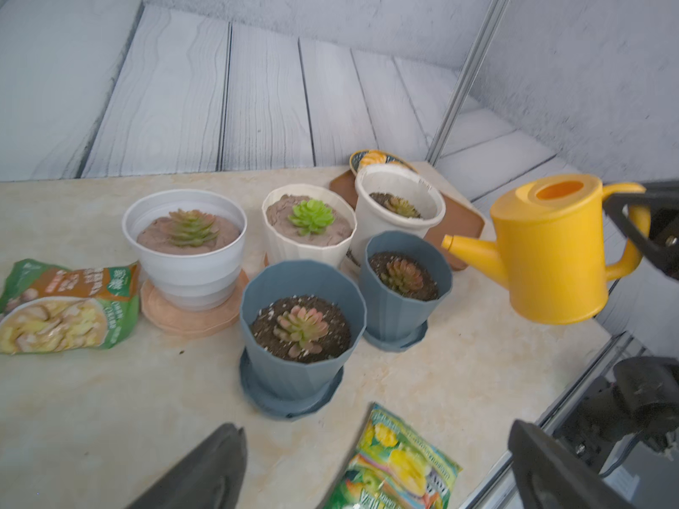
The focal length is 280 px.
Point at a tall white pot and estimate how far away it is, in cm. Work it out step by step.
Pixel: (193, 280)
Edge pixels: (174, 304), (188, 189)
Size in the image = sqrt((188 - 174)^2 + (304 - 189)^2) = 116 px
True size: about 14.7 cm
Distance = focal length * true size / size in the image = 280 * 14.7 / 116 = 35.5 cm
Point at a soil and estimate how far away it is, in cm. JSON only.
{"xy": [335, 343], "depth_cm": 34.6}
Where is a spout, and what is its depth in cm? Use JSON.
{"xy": [476, 251], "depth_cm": 31.0}
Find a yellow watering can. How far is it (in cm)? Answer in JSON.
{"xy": [544, 260], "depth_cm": 26.8}
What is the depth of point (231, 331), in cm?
40.2
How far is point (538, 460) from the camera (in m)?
0.076
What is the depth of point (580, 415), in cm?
47.0
